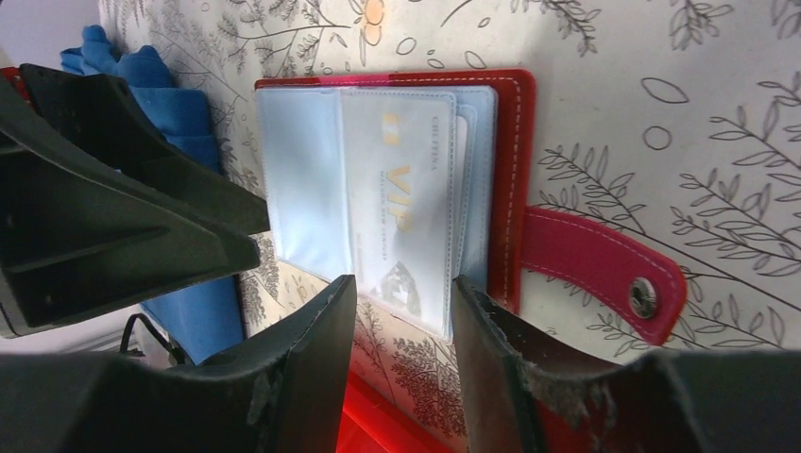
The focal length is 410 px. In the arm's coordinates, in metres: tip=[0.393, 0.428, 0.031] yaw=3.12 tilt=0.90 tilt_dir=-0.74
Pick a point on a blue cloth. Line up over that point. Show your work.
Blue cloth: pixel (195, 311)
Going straight down, the gripper lands at: (425, 270)
Gap right in the image ≈ -0.212 m
Gap up in the image ≈ -0.093 m
Image right, in the arm's axes = (cos(yaw), sin(yaw)) = (cos(3.12), sin(3.12)) = (-1.000, 0.022)
Image up, in the arm's axes = (-sin(yaw), cos(yaw)) = (-0.022, -1.000)
Move = gap right * image right + gap up * image up = -0.212 * (-1.000, 0.022) + (-0.093) * (-0.022, -1.000) = (0.214, 0.088) m
New position = tip + move = (0.393, 0.428) + (0.214, 0.088) = (0.607, 0.516) m
Length of the move = sqrt(0.214^2 + 0.088^2) = 0.231 m
Already lined up (within 0.02 m)? 0.231 >= 0.02, so no
